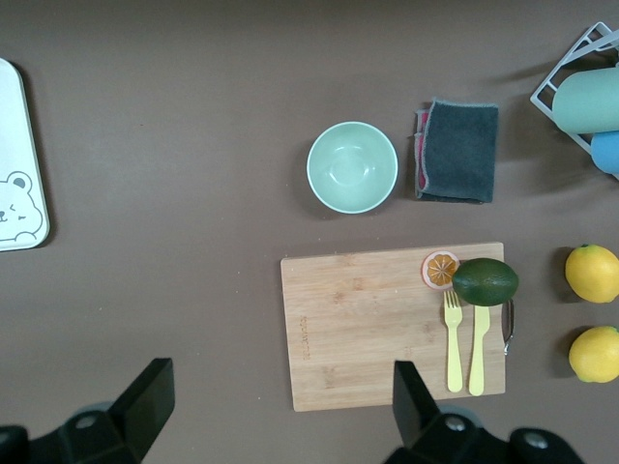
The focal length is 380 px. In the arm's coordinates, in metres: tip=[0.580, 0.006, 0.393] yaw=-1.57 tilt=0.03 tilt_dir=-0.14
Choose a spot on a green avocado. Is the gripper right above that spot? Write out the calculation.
Green avocado: pixel (485, 280)
Going straight down, the gripper lands at: (300, 252)
Error right in the image ≈ 0.245 m
Error up in the image ≈ -0.033 m
Image right, in the arm's axes = (cos(yaw), sin(yaw)) = (cos(-1.57), sin(-1.57)) = (0.001, -1.000)
Image up, in the arm's axes = (-sin(yaw), cos(yaw)) = (1.000, 0.001)
Move = error right * image right + error up * image up = 0.245 * (0.001, -1.000) + (-0.033) * (1.000, 0.001) = (-0.033, -0.245) m
New position = tip + move = (0.580, 0.006) + (-0.033, -0.245) = (0.547, -0.239) m
Length of the move = sqrt((-0.033)^2 + (-0.245)^2) = 0.247 m
Lined up (within 0.02 m)? 0.247 >= 0.02, so no
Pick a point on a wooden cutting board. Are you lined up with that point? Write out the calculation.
Wooden cutting board: pixel (362, 309)
Going straight down, the gripper lands at: (300, 252)
Error right in the image ≈ 0.090 m
Error up in the image ≈ -0.086 m
Image right, in the arm's axes = (cos(yaw), sin(yaw)) = (cos(-1.57), sin(-1.57)) = (0.001, -1.000)
Image up, in the arm's axes = (-sin(yaw), cos(yaw)) = (1.000, 0.001)
Move = error right * image right + error up * image up = 0.090 * (0.001, -1.000) + (-0.086) * (1.000, 0.001) = (-0.086, -0.090) m
New position = tip + move = (0.580, 0.006) + (-0.086, -0.090) = (0.494, -0.084) m
Length of the move = sqrt((-0.086)^2 + (-0.090)^2) = 0.124 m
Lined up (within 0.02 m)? 0.124 >= 0.02, so no
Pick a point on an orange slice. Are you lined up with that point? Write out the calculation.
Orange slice: pixel (439, 266)
Going straight down, the gripper lands at: (300, 252)
Error right in the image ≈ 0.202 m
Error up in the image ≈ -0.021 m
Image right, in the arm's axes = (cos(yaw), sin(yaw)) = (cos(-1.57), sin(-1.57)) = (0.001, -1.000)
Image up, in the arm's axes = (-sin(yaw), cos(yaw)) = (1.000, 0.001)
Move = error right * image right + error up * image up = 0.202 * (0.001, -1.000) + (-0.021) * (1.000, 0.001) = (-0.021, -0.202) m
New position = tip + move = (0.580, 0.006) + (-0.021, -0.202) = (0.559, -0.196) m
Length of the move = sqrt((-0.021)^2 + (-0.202)^2) = 0.203 m
Lined up (within 0.02 m)? 0.203 >= 0.02, so no
